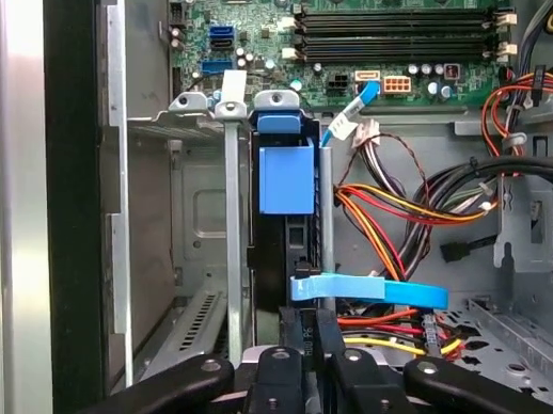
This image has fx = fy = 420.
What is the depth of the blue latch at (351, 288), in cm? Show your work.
True size: about 6.2 cm
Edges: (291, 285), (448, 295)
Size in the image = sqrt((448 - 291)^2 + (295 - 285)^2) = 157 px
Distance from the camera = focal length * true size / size in the image = 420 * 6.2 / 157 = 16.6 cm
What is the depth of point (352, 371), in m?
0.103
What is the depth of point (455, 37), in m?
0.298
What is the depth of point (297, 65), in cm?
30.4
